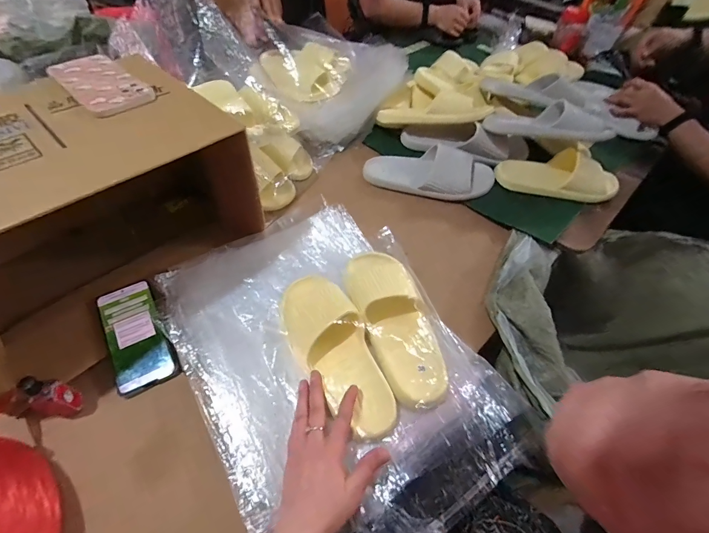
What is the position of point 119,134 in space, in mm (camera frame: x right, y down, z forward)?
(-276, -154, 401)

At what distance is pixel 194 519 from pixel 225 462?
0.07 metres

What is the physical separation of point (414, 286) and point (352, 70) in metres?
0.69

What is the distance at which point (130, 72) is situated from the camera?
0.50m

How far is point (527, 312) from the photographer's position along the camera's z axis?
0.53 meters

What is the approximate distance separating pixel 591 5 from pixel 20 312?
1839 mm

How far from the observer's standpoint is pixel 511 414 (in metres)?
0.42

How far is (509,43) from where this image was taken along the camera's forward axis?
3.992ft

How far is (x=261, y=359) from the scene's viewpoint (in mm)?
469

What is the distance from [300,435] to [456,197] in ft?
1.80

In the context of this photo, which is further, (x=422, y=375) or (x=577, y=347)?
(x=577, y=347)

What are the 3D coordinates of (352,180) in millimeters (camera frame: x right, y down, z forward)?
(-5, -192, 766)

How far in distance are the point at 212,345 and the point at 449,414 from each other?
335mm

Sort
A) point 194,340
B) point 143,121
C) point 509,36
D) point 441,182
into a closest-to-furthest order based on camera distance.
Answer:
point 143,121 → point 194,340 → point 441,182 → point 509,36

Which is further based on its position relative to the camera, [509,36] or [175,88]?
[509,36]

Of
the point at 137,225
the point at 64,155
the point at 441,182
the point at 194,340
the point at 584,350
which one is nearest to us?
the point at 64,155

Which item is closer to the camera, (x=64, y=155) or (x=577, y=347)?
(x=64, y=155)

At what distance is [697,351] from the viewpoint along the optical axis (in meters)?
0.71

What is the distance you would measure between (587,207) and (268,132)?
0.71 meters

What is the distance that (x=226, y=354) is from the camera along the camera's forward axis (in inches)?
18.39

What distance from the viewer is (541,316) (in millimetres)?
520

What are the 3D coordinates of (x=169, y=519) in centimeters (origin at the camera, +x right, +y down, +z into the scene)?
(-21.0, 28.8, 38.8)

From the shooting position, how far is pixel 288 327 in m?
0.49
